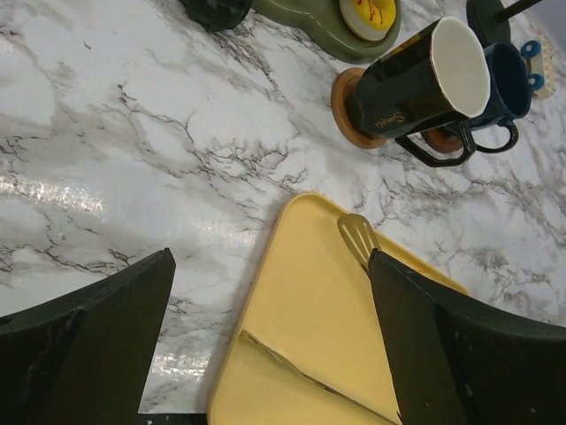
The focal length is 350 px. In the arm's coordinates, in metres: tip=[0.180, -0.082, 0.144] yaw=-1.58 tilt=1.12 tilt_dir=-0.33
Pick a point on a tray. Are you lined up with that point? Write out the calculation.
Tray: pixel (309, 309)
Spot straight below the gripper: (180, 264)
Error right in the image: about 0.118 m
Error up in the image: about -0.041 m
Image right, in the arm's axes = (cos(yaw), sin(yaw)) = (cos(-1.58), sin(-1.58)) = (-0.009, -1.000)
Image up, in the arm's axes = (-sin(yaw), cos(yaw)) = (1.000, -0.009)
Move = error right * image right + error up * image up = 0.118 * (-0.009, -1.000) + (-0.041) * (1.000, -0.009) = (-0.042, -0.118) m
New position = tip + move = (0.180, -0.082) + (-0.042, -0.118) = (0.138, -0.200) m
Length of the move = sqrt((-0.042)^2 + (-0.118)^2) = 0.125 m
Lined up (within 0.02 m)? 0.125 >= 0.02, so no
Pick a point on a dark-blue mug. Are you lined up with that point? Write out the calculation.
Dark-blue mug: pixel (511, 92)
Spot straight below the gripper: (180, 264)
Error right in the image: about 0.360 m
Error up in the image: about 0.202 m
Image right, in the arm's axes = (cos(yaw), sin(yaw)) = (cos(-1.58), sin(-1.58)) = (-0.009, -1.000)
Image up, in the arm's axes = (-sin(yaw), cos(yaw)) = (1.000, -0.009)
Move = error right * image right + error up * image up = 0.360 * (-0.009, -1.000) + 0.202 * (1.000, -0.009) = (0.199, -0.362) m
New position = tip + move = (0.180, -0.082) + (0.199, -0.362) = (0.379, -0.444) m
Length of the move = sqrt(0.199^2 + (-0.362)^2) = 0.413 m
Lined up (within 0.02 m)? 0.413 >= 0.02, so no
